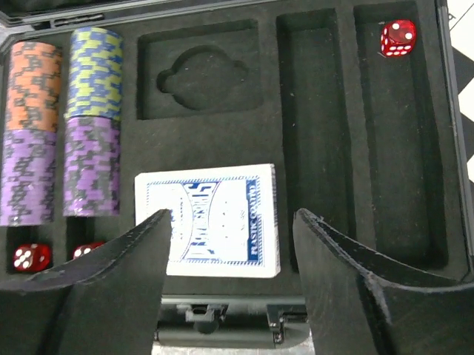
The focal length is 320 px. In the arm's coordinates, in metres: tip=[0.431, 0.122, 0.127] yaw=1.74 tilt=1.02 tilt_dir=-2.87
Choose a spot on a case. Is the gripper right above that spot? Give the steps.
Case: pixel (338, 112)
Spot straight below the gripper: (243, 215)
Offset right in the picture ≈ 0.062 m
Offset up in the picture ≈ 0.072 m
Picture right, in the arm's axes = (cos(yaw), sin(yaw)) = (cos(1.74), sin(1.74)) = (-0.168, 0.986)
Picture up, in the arm's axes = (-sin(yaw), cos(yaw)) = (-0.986, -0.168)
Move = offset right · picture right + offset up · picture up = 0.062 · (-0.168, 0.986) + 0.072 · (-0.986, -0.168) = (-0.081, 0.049) m
Target = tip + move = (0.431, 0.122) + (-0.081, 0.049) = (0.350, 0.171) m
Distance to move = √((-0.081)² + 0.049²) = 0.095 m
Lined up (within 0.02 m)? 0.095 ≥ 0.02, so no
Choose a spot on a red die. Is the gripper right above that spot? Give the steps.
Red die: pixel (397, 35)
Spot straight below the gripper: (243, 215)
Offset right in the picture ≈ 0.099 m
Offset up in the picture ≈ 0.119 m
Picture right, in the arm's axes = (cos(yaw), sin(yaw)) = (cos(1.74), sin(1.74)) = (-0.168, 0.986)
Picture up, in the arm's axes = (-sin(yaw), cos(yaw)) = (-0.986, -0.168)
Move = offset right · picture right + offset up · picture up = 0.099 · (-0.168, 0.986) + 0.119 · (-0.986, -0.168) = (-0.134, 0.078) m
Target = tip + move = (0.431, 0.122) + (-0.134, 0.078) = (0.297, 0.200) m
Distance to move = √((-0.134)² + 0.078²) = 0.155 m
Lined up (within 0.02 m)? 0.155 ≥ 0.02, so no
